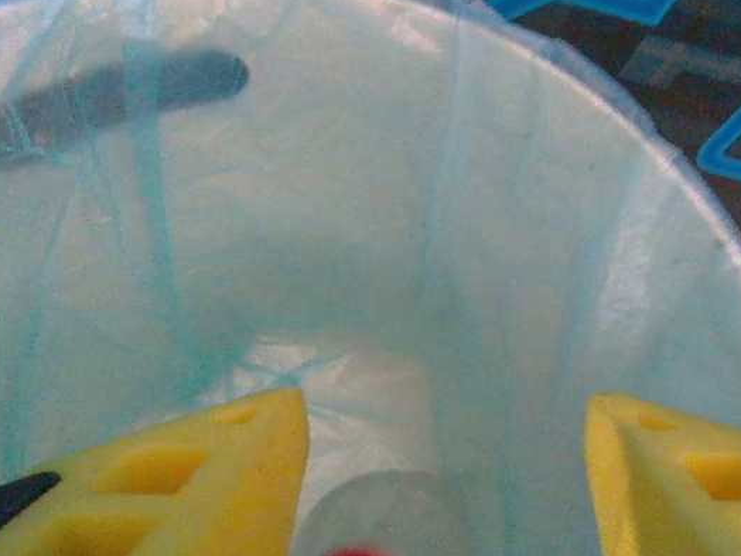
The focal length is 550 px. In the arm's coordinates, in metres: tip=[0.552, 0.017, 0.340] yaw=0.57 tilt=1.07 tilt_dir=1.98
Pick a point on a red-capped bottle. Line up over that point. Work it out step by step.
Red-capped bottle: at (368, 508)
Spot straight below the gripper: (318, 526)
Offset right in the image ≈ 0.028 m
Offset up in the image ≈ 0.010 m
Image right, in the arm's axes = (cos(yaw), sin(yaw)) = (cos(0.57), sin(0.57)) = (0.842, 0.540)
Image up, in the arm's axes = (-sin(yaw), cos(yaw)) = (-0.540, 0.842)
Move = offset right × image right + offset up × image up = 0.028 × (0.842, 0.540) + 0.010 × (-0.540, 0.842) = (0.018, 0.024) m
Target = tip + move = (0.552, 0.017) + (0.018, 0.024) = (0.570, 0.041) m
Distance to move = √(0.018² + 0.024²) = 0.030 m
Already lined up (within 0.02 m)? 0.030 ≥ 0.02, so no
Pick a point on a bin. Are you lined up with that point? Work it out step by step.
Bin: at (550, 235)
Spot straight below the gripper: (318, 526)
Offset right in the image ≈ 0.061 m
Offset up in the image ≈ 0.088 m
Image right, in the arm's axes = (cos(yaw), sin(yaw)) = (cos(0.57), sin(0.57)) = (0.842, 0.540)
Image up, in the arm's axes = (-sin(yaw), cos(yaw)) = (-0.540, 0.842)
Move = offset right × image right + offset up × image up = 0.061 × (0.842, 0.540) + 0.088 × (-0.540, 0.842) = (0.004, 0.107) m
Target = tip + move = (0.552, 0.017) + (0.004, 0.107) = (0.556, 0.124) m
Distance to move = √(0.004² + 0.107²) = 0.107 m
Lined up (within 0.02 m)? 0.107 ≥ 0.02, so no
